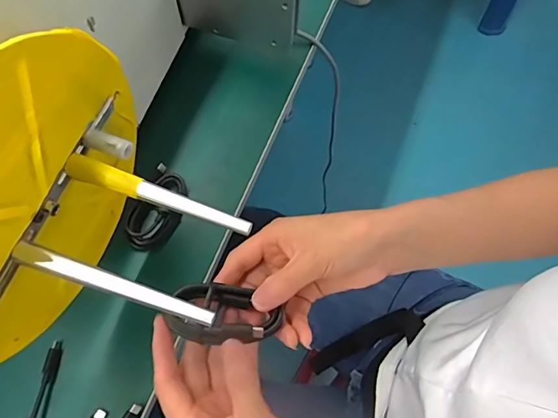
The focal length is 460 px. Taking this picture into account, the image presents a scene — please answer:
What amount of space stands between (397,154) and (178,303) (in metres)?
1.67

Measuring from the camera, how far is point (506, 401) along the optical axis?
0.27 meters

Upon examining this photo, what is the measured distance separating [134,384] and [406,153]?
1.61m

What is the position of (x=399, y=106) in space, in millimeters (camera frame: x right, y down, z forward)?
(452, -385, 1719)

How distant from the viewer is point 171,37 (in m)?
0.47

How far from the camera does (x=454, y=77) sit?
161.5 centimetres

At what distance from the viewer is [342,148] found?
1.79m

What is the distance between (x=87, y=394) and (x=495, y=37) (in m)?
1.59

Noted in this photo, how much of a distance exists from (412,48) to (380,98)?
8.28 inches

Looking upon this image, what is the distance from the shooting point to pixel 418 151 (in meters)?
1.81

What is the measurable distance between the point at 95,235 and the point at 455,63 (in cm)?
152.9

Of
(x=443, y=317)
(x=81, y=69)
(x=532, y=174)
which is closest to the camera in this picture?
(x=81, y=69)

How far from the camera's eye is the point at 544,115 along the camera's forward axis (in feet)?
5.85

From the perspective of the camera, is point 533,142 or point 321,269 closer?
point 321,269

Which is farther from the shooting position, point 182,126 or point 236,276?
point 182,126

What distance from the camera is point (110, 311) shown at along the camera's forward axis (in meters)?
0.42

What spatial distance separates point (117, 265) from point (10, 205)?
186mm

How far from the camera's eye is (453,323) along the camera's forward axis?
1.343 ft

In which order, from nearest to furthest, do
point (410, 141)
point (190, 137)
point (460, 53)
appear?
point (190, 137)
point (460, 53)
point (410, 141)

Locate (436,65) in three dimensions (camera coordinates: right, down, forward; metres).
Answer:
(0.551, -0.500, 1.593)

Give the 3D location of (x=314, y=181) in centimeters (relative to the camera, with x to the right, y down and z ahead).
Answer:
(11.3, -8.9, 147.2)

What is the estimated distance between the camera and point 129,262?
42.9 centimetres
